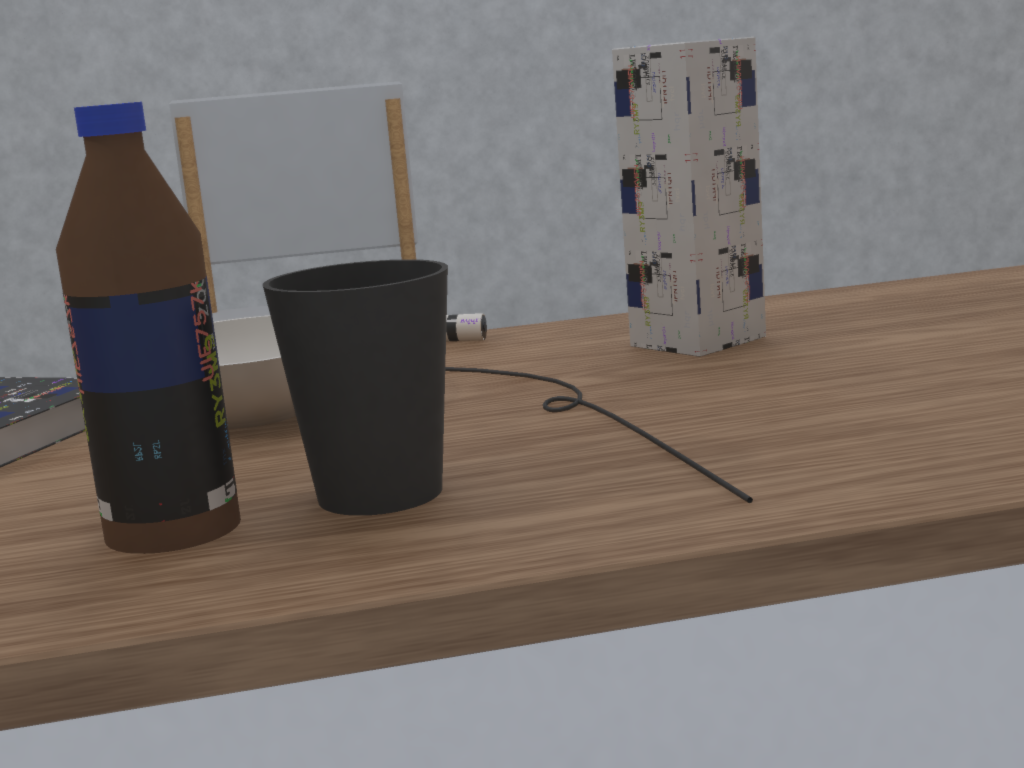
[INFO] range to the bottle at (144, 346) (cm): 58
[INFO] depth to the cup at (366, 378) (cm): 60
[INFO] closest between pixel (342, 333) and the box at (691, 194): pixel (342, 333)
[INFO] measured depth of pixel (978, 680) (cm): 175
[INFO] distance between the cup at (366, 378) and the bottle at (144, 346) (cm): 10
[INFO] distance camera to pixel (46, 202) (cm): 374
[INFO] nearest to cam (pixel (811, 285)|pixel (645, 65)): pixel (645, 65)
